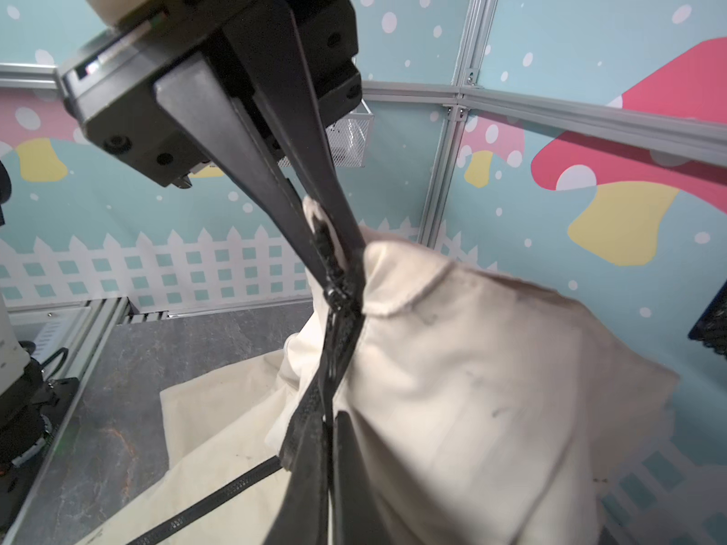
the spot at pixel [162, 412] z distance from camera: 454 millimeters
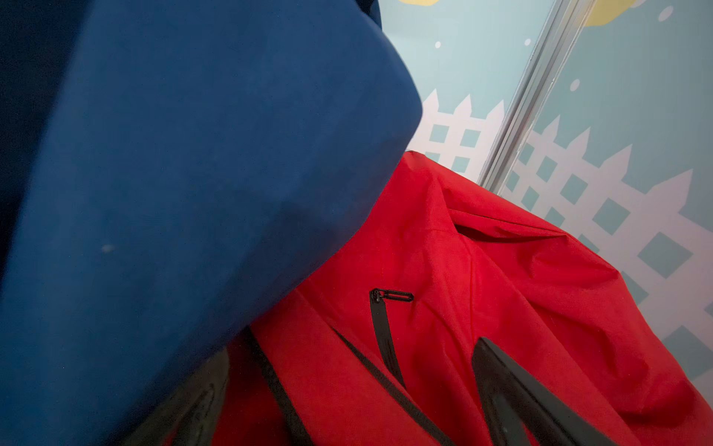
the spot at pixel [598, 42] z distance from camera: 319 millimeters
